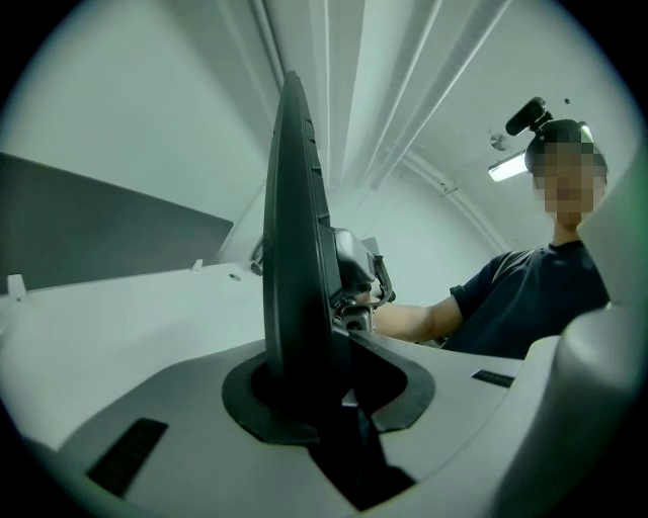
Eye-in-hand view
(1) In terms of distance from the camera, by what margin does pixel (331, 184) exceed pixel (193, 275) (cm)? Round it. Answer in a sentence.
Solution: The extra depth of pixel (331, 184) over pixel (193, 275) is 143 centimeters.
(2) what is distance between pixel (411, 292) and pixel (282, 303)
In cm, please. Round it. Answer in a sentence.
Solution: Pixel (411, 292) and pixel (282, 303) are 254 centimeters apart.
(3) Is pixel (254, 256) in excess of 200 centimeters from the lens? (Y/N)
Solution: N
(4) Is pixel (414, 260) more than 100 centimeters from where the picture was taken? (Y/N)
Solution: Y
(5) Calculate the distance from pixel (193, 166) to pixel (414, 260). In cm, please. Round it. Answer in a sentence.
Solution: In the real scene, pixel (193, 166) and pixel (414, 260) are separated by 256 centimeters, point to point.
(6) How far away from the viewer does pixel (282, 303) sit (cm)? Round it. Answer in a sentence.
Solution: The range from the camera to pixel (282, 303) is 7 centimeters.
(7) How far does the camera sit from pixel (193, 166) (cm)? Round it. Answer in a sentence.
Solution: In camera coordinates, pixel (193, 166) has a depth of 48 centimeters.
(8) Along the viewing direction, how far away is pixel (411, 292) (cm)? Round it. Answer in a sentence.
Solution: Pixel (411, 292) appears at a camera distance of 212 centimeters.
